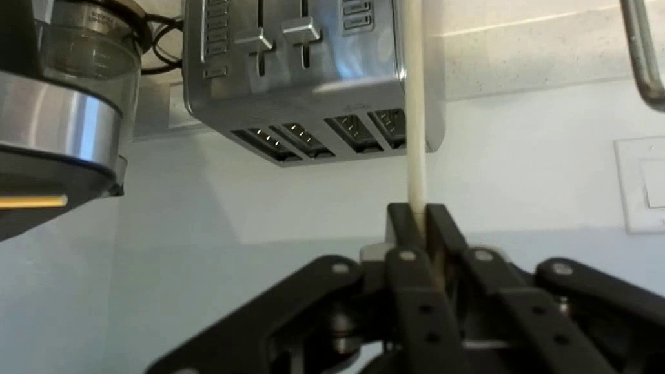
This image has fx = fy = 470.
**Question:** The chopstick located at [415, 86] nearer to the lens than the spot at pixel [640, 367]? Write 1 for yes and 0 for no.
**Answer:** 0

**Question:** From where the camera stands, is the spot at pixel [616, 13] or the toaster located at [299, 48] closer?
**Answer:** toaster located at [299, 48]

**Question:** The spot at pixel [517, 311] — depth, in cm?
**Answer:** 9.6

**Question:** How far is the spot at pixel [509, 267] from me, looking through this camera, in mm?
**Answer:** 123

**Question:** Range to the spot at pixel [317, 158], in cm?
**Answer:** 65.1

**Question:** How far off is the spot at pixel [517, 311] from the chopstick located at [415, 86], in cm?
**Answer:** 9.6

